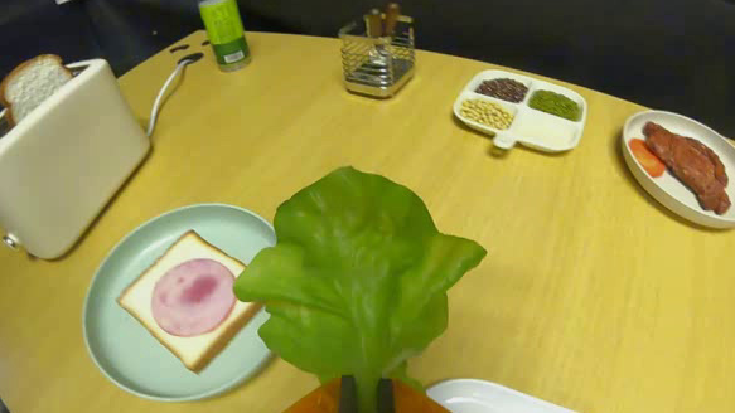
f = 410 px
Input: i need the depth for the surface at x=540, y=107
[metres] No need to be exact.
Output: 0.48 metres from the camera.
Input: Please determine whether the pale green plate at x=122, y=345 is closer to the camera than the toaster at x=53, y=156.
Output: Yes.
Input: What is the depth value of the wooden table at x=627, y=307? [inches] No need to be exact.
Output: It's 12 inches away.
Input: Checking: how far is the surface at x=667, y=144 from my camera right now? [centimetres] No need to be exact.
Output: Looks like 40 centimetres.
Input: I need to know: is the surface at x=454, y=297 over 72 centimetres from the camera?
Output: No.
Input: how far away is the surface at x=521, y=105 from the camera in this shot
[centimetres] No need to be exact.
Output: About 49 centimetres from the camera.
